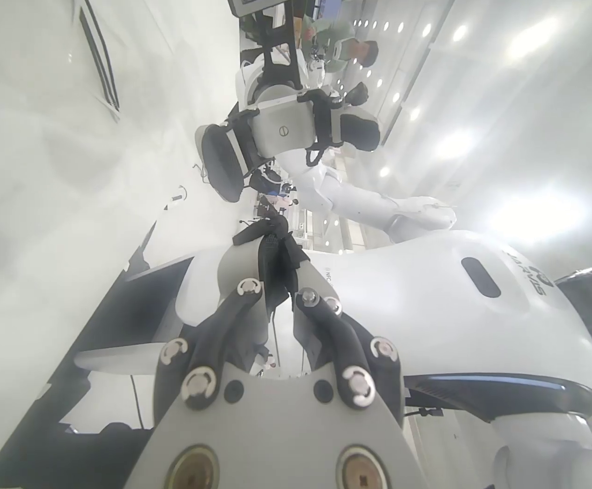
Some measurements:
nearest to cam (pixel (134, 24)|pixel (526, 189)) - pixel (134, 24)
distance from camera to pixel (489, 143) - 3.94 m
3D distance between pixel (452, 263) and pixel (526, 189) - 4.81 m
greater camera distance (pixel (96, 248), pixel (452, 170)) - pixel (452, 170)
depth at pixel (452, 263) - 0.35 m
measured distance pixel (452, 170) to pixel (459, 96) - 1.39 m
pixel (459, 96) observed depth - 4.24 m
